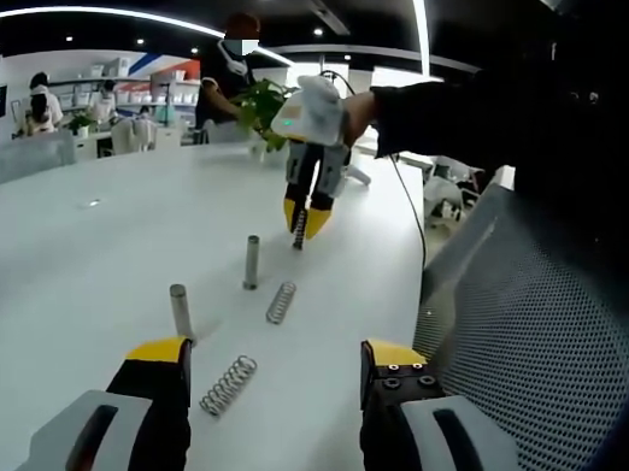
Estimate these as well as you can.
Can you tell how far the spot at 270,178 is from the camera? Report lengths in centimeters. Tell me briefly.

About 71.6 centimeters from the camera.

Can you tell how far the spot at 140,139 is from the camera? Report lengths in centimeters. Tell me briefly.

About 212.7 centimeters from the camera.

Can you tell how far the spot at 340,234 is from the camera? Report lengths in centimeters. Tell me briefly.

About 43.5 centimeters from the camera.

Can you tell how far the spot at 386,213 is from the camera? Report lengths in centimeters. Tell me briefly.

About 58.4 centimeters from the camera.

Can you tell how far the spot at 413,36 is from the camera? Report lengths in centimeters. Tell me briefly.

About 306.0 centimeters from the camera.

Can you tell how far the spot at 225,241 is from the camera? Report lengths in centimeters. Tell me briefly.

About 34.4 centimeters from the camera.

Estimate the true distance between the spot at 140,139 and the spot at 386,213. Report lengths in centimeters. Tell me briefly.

Approximately 272.6 centimeters.

